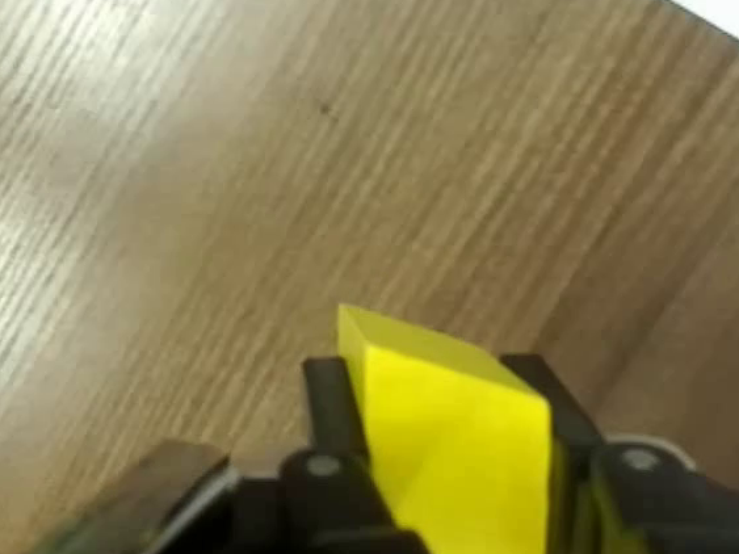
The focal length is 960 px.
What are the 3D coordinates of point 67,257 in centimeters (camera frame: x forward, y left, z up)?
(27.8, 8.9, 0.6)

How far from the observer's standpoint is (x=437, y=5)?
0.893 ft

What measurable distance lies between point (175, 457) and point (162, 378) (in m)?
0.17

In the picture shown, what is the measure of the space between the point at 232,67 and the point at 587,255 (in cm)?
11.3

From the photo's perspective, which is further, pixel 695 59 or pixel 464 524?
pixel 695 59

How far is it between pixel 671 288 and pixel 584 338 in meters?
0.03

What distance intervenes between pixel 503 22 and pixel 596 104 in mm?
34

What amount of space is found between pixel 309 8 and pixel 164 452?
179mm

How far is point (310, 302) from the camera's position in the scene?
0.28m

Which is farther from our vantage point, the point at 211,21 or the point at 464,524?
the point at 211,21

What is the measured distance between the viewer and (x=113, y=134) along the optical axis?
0.902 ft

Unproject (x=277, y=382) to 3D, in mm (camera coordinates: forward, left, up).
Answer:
(282, 27, -31)

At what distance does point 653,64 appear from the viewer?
0.28 metres

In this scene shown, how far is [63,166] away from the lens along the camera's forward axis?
10.85 inches

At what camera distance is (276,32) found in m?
0.27

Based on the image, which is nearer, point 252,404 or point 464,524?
point 464,524

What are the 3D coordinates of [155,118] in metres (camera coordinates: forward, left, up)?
(0.275, 0.062, 0.046)

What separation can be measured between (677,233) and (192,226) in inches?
5.38

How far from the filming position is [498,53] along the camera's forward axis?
0.27m

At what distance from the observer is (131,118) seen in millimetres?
275

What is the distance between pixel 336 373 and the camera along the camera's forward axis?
157mm
